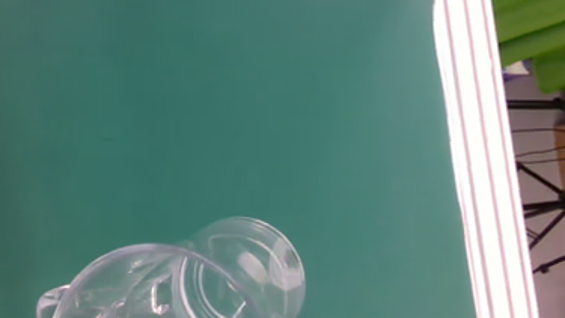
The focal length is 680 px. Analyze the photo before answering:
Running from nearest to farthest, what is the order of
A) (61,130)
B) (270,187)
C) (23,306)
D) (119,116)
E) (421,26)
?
(23,306)
(61,130)
(119,116)
(270,187)
(421,26)

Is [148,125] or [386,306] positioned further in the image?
[386,306]

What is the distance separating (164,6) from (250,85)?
97mm

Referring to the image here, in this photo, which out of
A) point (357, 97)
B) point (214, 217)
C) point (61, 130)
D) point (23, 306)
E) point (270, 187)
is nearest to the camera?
point (23, 306)

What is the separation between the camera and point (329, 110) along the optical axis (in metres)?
0.633

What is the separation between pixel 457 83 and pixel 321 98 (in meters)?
0.221

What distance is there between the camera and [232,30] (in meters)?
0.570

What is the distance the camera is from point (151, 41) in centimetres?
51.6

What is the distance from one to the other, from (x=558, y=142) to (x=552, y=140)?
0.147 feet

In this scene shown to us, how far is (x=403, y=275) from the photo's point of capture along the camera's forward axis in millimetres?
672

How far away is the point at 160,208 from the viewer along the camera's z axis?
50.2 cm

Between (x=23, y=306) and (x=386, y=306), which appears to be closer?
(x=23, y=306)

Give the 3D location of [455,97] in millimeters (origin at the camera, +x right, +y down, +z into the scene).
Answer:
(195, -70, 770)

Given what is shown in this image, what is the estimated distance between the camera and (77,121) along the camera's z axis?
468 millimetres

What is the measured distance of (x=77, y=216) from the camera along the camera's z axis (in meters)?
0.460

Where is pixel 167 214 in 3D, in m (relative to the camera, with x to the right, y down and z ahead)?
(-0.085, 0.042, 0.506)

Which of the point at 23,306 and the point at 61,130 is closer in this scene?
the point at 23,306

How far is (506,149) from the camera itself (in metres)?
0.825

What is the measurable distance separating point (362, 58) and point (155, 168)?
264mm

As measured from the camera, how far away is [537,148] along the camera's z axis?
7.578 feet

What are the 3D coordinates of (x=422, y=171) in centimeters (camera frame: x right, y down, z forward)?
(14.7, 1.3, 71.4)

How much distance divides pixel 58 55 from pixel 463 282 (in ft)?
1.590

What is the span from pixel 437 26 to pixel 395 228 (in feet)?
0.796
